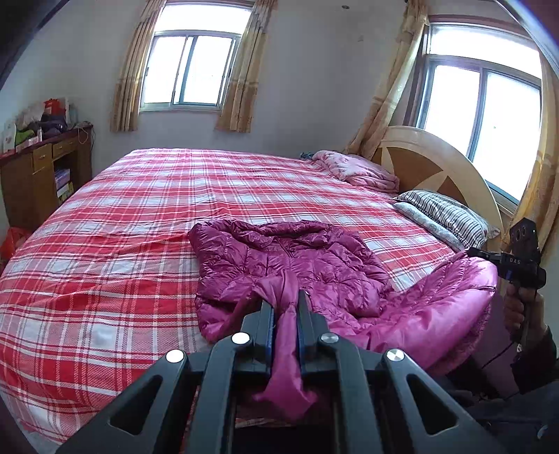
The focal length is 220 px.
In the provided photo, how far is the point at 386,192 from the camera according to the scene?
4.454 feet

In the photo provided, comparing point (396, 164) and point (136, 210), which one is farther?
point (396, 164)

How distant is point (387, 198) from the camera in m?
1.206

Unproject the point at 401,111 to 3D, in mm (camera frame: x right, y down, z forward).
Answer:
(989, -1064, 1326)

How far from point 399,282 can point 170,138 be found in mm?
2404

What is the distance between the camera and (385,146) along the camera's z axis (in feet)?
4.901

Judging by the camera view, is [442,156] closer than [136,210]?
No

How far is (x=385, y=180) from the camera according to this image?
1.355 m

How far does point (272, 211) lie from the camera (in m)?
0.697

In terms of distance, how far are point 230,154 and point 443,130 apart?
1643 millimetres

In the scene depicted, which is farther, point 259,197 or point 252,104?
point 252,104

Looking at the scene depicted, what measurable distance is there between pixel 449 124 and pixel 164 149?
213.8cm

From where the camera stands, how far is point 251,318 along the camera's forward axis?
0.093 metres

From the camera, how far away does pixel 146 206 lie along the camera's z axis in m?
0.553

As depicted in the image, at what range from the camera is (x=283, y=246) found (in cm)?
45.7

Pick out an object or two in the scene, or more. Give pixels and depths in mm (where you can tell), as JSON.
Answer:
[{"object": "magenta quilted puffer jacket", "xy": [307, 265], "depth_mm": 404}, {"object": "wooden headboard", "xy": [430, 164], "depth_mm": 1146}, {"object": "red plaid bed", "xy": [122, 265], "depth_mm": 333}, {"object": "folded pink blanket", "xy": [356, 171], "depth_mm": 1293}, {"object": "striped pillow", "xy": [444, 213], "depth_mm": 865}, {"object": "cluttered wooden desk", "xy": [38, 175]}]

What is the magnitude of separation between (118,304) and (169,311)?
0.300 ft

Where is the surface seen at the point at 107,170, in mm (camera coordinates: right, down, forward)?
(-877, -358, 784)
